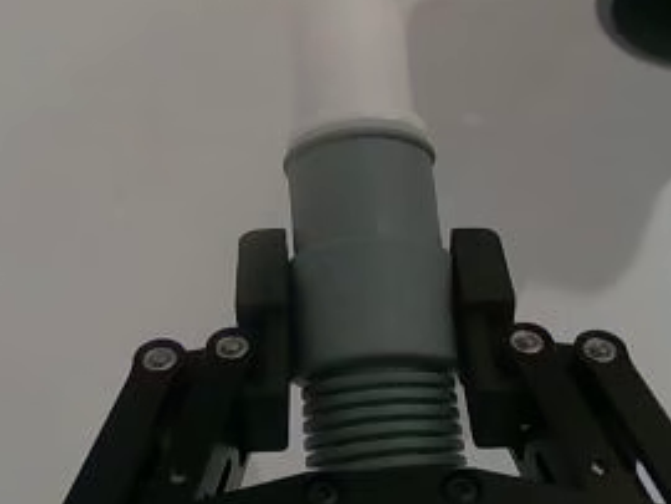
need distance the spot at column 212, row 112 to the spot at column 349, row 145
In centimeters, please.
Estimated: 15.3 cm.
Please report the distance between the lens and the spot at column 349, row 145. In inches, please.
Depth: 6.3 in.
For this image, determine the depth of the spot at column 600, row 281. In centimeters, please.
That's 27.0 cm.
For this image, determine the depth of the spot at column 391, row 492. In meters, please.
It's 0.113 m away.
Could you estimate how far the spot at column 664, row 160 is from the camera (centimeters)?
Looks like 27.9 cm.
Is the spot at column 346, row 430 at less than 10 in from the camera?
yes
